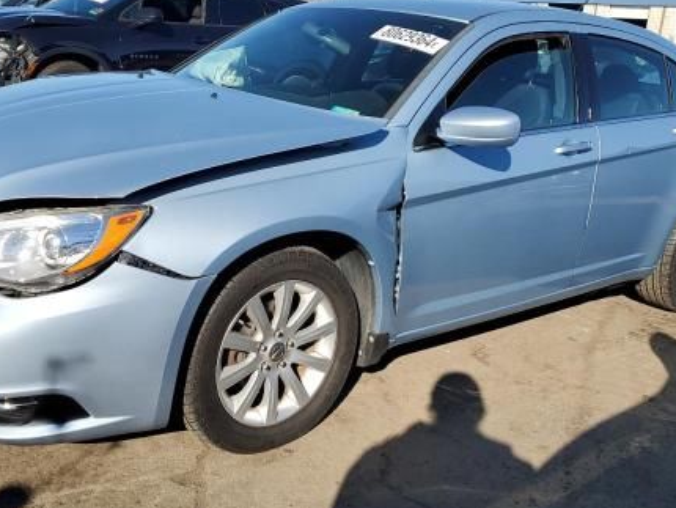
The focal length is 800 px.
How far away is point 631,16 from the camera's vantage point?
2310 inches

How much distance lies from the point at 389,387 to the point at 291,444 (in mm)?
656

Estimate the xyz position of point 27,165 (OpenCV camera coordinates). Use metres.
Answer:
(-0.95, -0.27, 2.40)

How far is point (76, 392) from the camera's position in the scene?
7.57 ft

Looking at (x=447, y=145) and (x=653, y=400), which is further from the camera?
(x=653, y=400)

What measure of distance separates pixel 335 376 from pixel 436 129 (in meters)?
1.01

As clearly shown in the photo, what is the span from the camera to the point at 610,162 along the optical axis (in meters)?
3.80

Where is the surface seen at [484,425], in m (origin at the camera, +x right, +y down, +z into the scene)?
(0.58, 0.68, 3.27)

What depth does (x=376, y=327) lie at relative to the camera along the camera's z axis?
10.0ft

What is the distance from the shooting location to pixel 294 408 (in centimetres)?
289

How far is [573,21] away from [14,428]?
304 cm

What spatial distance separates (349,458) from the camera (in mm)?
2895

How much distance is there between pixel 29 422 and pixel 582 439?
6.88 ft

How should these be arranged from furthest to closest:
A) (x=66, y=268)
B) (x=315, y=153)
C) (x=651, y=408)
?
(x=651, y=408), (x=315, y=153), (x=66, y=268)

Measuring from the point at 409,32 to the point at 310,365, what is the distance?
5.02ft

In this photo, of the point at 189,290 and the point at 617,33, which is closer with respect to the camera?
the point at 189,290

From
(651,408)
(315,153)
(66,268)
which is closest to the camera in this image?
(66,268)

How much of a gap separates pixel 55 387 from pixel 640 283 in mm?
3490

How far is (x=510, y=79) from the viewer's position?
3.50m

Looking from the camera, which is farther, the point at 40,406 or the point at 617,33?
the point at 617,33

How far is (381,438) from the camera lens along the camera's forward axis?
3.06m

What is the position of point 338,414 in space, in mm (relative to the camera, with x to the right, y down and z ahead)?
(1, 630, 3191)

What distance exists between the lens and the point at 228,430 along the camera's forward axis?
2702 mm
